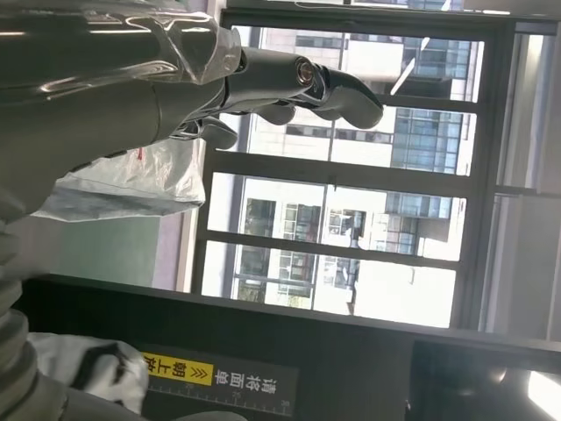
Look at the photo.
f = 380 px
> From this vantage point, how far off is the spot at pixel [331, 377]?
1) 13.8 cm 2) 29.8 cm
2)
> What's the depth to the spot at pixel [51, 322]?
1) 32.8 cm 2) 119.6 cm 3) 77.7 cm 4) 50.5 cm
1)
> How far are the spot at pixel [363, 345] and the spot at pixel [51, 322] from each other?
1) 26.7 cm 2) 37.7 cm
1)
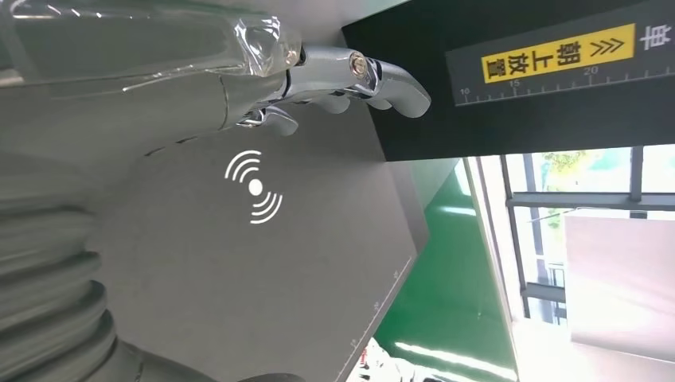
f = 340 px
> From this vantage point, how far off is the spot at pixel [655, 27]?
1) 11.4 cm 2) 7.6 cm 3) 17.1 cm
3)
> What's the depth to the spot at pixel [605, 97]?
1) 13.0 cm 2) 8.6 cm 3) 19.8 cm
3)
> How far are the spot at pixel [657, 113] and the spot at pixel [571, 78] from each other?
1) 6.9 cm 2) 10.2 cm 3) 15.0 cm 4) 4.7 cm
4)
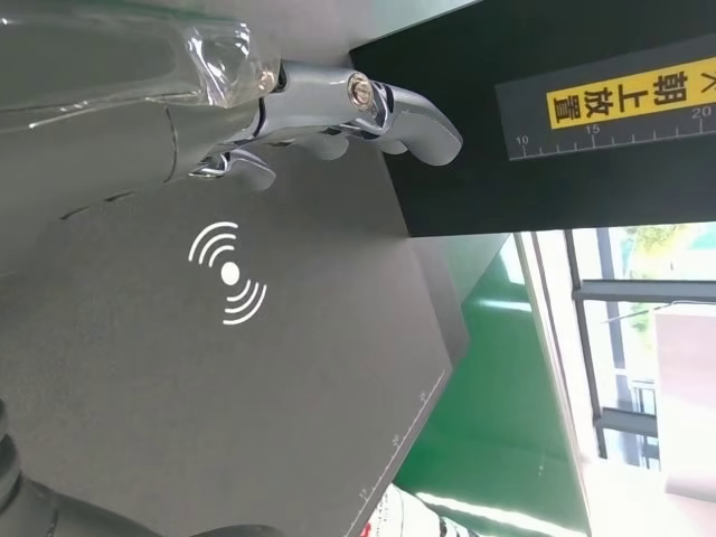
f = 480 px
> From this vantage point, how far off is the spot at pixel [697, 63]?
1) 19.5 cm 2) 37.0 cm
1)
> What's the depth to the spot at pixel [706, 161]?
1) 100.7 cm 2) 59.8 cm 3) 21.1 cm 4) 35.5 cm
3)
> How far are the spot at pixel [636, 129] and the spot at pixel [706, 161] from each other?
1) 1.9 cm 2) 3.1 cm 3) 4.8 cm
2)
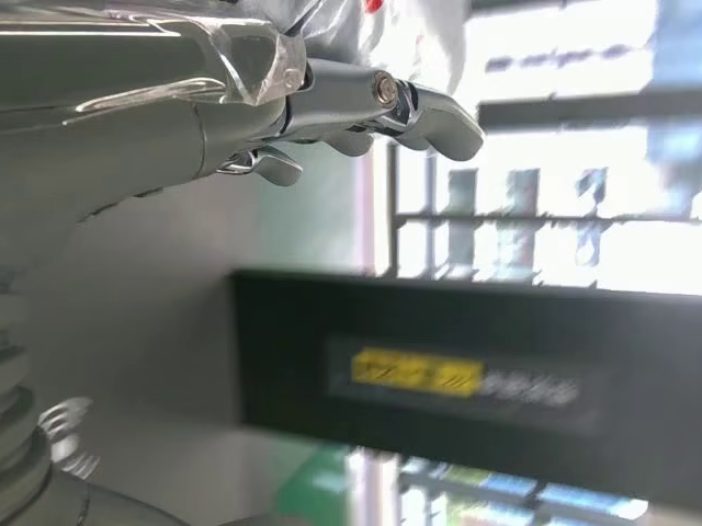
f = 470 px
> From this vantage point, how far off is the spot at pixel [555, 324]?
1) 12.1 cm 2) 5.6 cm 3) 26.1 cm
3)
> What's the depth to the spot at pixel [355, 295]?
1) 47.0 cm 2) 30.8 cm
2)
> How far are the spot at pixel [408, 452] and the spot at pixel [535, 319] from each other?
1) 12.0 cm 2) 25.4 cm
1)
